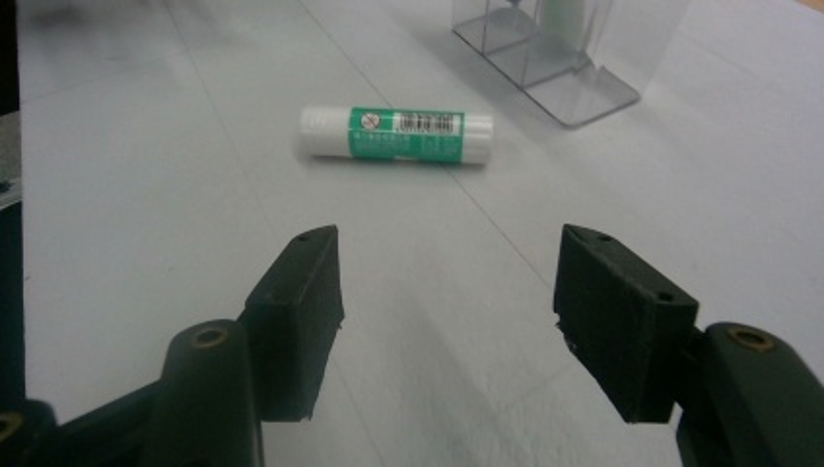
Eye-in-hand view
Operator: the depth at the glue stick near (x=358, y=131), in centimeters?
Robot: Roughly 20.8 centimeters from the viewpoint.
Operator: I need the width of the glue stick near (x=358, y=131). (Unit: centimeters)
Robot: Looks like 2.4 centimeters.
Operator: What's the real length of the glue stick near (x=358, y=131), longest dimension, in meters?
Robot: Best guess, 0.094 meters.
